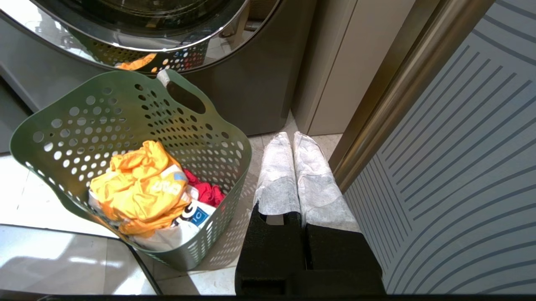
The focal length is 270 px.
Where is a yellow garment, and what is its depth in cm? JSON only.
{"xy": [138, 190], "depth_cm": 63.6}
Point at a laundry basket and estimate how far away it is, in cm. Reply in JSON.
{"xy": [122, 111], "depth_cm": 64.6}
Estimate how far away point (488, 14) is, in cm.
22.4
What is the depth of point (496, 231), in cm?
21.5
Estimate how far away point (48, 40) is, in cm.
49.9
